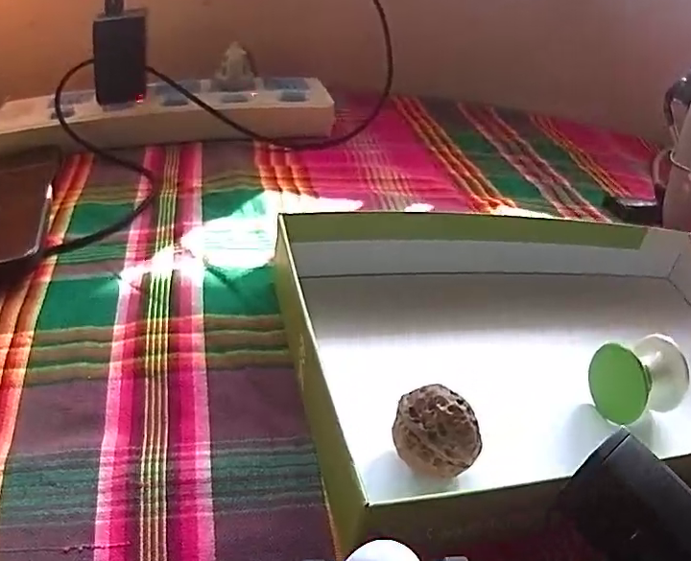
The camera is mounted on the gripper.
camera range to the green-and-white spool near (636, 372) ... 20.6 centimetres
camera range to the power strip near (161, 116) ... 38.8 centimetres
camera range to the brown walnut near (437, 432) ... 17.5 centimetres
